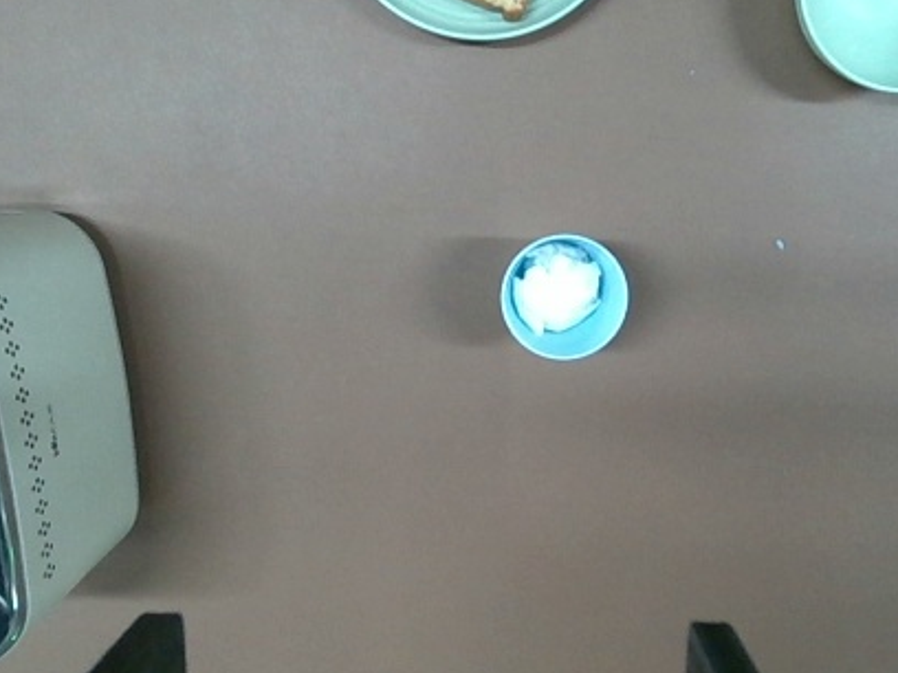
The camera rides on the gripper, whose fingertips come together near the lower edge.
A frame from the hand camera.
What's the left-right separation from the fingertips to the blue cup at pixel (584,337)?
6.9cm to the right

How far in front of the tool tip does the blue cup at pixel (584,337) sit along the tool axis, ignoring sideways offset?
39.1cm

